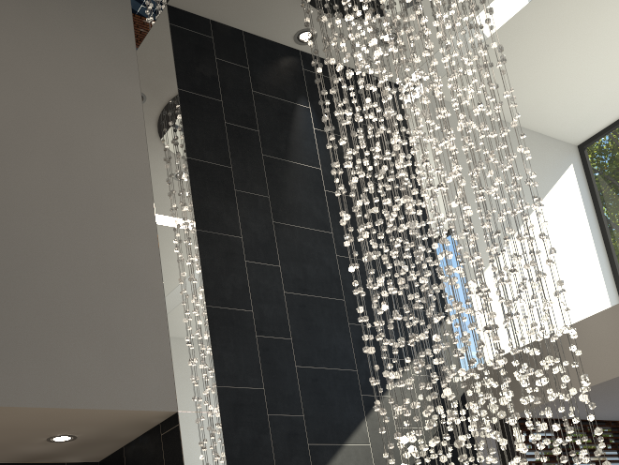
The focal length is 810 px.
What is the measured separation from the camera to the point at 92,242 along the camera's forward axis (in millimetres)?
5023

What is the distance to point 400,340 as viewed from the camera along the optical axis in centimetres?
499

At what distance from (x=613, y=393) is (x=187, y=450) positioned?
11.3ft

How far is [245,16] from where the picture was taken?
6643 millimetres

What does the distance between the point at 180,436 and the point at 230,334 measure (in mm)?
842

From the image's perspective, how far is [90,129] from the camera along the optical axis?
17.8 feet

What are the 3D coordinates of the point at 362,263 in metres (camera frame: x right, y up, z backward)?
(0.41, -0.25, -6.39)

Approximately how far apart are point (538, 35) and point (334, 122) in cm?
197

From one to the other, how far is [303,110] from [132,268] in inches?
90.7

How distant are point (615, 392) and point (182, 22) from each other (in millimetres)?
4296

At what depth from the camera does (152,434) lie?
16.6 ft

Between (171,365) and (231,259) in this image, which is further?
(231,259)

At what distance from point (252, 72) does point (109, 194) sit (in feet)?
6.08

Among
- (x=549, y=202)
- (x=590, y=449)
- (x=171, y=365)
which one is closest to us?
(x=171, y=365)

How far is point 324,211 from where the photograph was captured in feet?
21.0

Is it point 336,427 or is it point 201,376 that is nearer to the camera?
point 201,376

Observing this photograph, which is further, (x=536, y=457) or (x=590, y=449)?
(x=590, y=449)

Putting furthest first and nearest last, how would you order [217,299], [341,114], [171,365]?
[341,114] > [217,299] > [171,365]

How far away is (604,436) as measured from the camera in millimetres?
7276

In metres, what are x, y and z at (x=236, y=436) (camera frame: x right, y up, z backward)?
(-0.46, -1.28, -4.97)

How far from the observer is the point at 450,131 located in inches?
205

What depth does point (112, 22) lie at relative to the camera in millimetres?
5979

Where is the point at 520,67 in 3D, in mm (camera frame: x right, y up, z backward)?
(1887, 1426, -7831)
